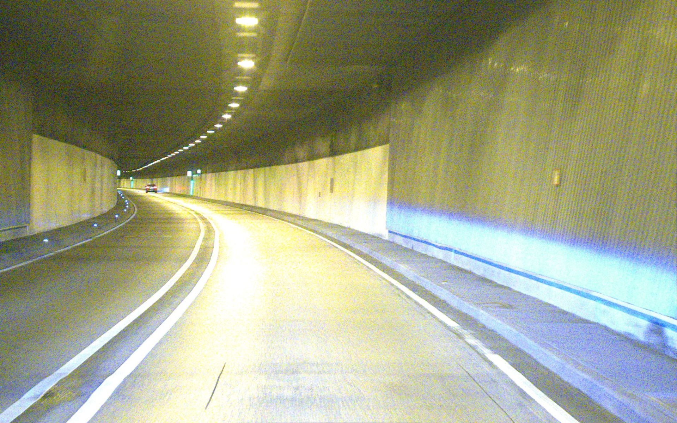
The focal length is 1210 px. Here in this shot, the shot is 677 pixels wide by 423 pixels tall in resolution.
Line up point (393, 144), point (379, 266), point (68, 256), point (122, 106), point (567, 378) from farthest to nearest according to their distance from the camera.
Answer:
point (122, 106)
point (393, 144)
point (68, 256)
point (379, 266)
point (567, 378)

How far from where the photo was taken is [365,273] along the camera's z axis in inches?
844

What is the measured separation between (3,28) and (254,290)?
10.8 metres

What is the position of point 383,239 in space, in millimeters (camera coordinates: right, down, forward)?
(1238, 848, 31633)

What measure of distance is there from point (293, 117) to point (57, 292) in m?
43.8

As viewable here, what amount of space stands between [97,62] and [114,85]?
7.90 m

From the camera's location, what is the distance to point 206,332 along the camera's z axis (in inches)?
502

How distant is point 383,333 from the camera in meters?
12.7

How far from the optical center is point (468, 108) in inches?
878

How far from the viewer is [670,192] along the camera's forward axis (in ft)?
34.0

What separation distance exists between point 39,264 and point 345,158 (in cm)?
2476

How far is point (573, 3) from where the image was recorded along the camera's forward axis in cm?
1436

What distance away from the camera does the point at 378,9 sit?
2213 cm

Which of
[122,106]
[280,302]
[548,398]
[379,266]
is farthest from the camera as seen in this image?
[122,106]

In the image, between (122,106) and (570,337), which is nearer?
(570,337)

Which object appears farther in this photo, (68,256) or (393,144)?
(393,144)

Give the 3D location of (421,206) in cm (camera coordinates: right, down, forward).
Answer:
(197, -3, 2792)

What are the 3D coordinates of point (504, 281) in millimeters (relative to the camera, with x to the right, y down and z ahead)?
(2544, 1115, 18293)

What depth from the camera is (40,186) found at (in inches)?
1237

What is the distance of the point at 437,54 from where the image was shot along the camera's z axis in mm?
26153

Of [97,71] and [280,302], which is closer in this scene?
[280,302]

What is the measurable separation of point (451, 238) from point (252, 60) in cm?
927

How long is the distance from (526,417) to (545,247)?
25.0 ft
